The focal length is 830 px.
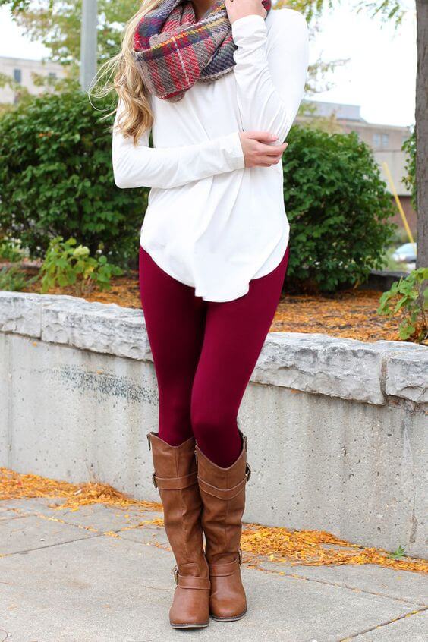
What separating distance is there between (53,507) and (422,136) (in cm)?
299

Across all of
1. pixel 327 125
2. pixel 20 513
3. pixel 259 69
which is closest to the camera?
pixel 259 69

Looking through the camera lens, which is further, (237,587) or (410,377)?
(410,377)

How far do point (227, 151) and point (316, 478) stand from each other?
1703 mm

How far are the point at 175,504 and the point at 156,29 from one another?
1512 millimetres

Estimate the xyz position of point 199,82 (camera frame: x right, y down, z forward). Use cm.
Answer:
(-5, -73, 254)

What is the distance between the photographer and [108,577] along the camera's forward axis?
320 centimetres

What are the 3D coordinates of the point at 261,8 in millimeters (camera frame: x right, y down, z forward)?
(142, -932, 2486)

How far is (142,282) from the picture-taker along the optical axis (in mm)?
2688

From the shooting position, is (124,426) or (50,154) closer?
(124,426)

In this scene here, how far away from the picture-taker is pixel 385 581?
3.10 m

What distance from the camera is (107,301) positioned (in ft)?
20.4

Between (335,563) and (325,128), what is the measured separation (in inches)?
703

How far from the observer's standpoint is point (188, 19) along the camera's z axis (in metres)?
2.60

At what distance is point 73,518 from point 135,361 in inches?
33.6

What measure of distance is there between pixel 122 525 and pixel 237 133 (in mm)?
2145

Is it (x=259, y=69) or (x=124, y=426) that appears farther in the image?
(x=124, y=426)

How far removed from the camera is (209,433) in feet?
8.48

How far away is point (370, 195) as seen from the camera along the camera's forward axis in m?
6.72

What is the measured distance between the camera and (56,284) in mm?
6523

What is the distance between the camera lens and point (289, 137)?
673 centimetres

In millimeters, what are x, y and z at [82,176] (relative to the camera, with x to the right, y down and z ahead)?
(-1076, -1181, 6805)

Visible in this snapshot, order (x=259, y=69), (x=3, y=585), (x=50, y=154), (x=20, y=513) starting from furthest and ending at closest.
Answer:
(x=50, y=154), (x=20, y=513), (x=3, y=585), (x=259, y=69)
